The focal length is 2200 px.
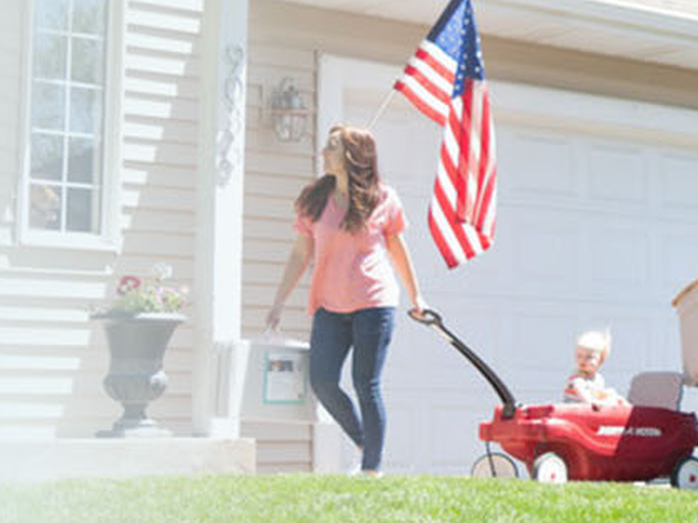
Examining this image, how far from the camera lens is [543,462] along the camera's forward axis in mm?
9126

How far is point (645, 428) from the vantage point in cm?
925

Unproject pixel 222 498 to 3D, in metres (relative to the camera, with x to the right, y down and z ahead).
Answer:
(-0.37, 0.69, 6.41)

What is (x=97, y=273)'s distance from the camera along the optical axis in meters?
9.59

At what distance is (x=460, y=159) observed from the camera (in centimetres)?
1002

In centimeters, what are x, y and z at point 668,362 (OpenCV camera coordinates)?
(181, 57, 1234)

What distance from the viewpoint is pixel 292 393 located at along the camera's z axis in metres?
9.69

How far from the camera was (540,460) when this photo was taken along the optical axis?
9.13 metres

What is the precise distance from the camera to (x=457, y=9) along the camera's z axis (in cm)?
994

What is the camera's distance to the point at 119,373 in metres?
9.14

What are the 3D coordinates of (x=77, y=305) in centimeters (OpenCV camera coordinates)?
(-116, 19, 950)

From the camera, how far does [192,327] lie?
957 cm
